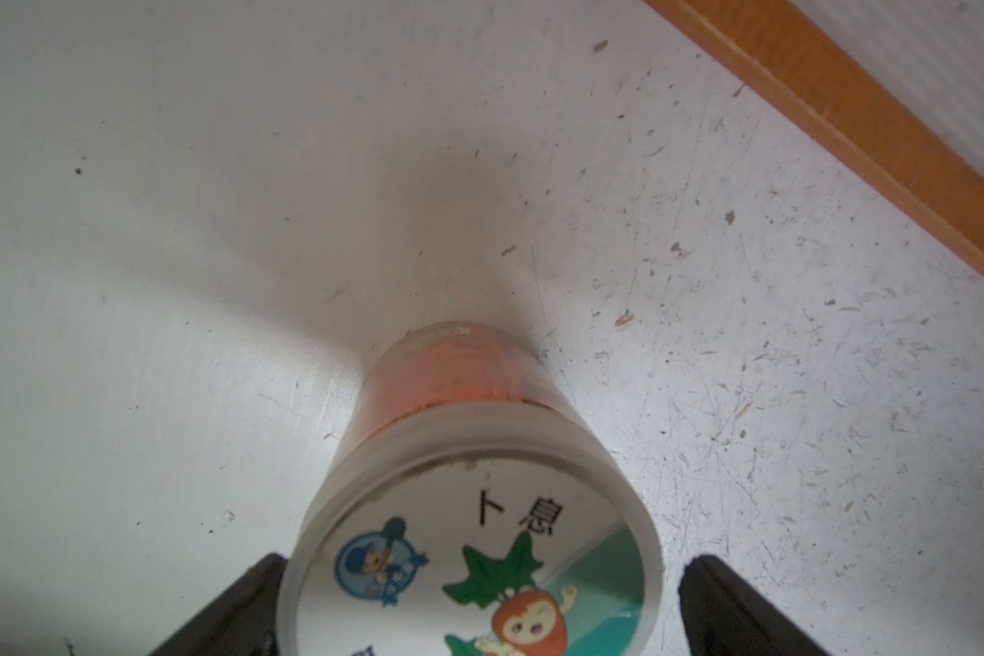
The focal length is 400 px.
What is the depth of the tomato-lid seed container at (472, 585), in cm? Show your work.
Physical size ≈ 6.4 cm
Edges: (306, 516), (649, 516)
Apparent size = 649 - 306 = 343 px
Distance = focal length × physical size / apparent size = 400 × 6.4 / 343 = 7.5 cm
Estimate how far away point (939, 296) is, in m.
0.186
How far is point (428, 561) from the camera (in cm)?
7.2
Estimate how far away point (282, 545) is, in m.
0.172
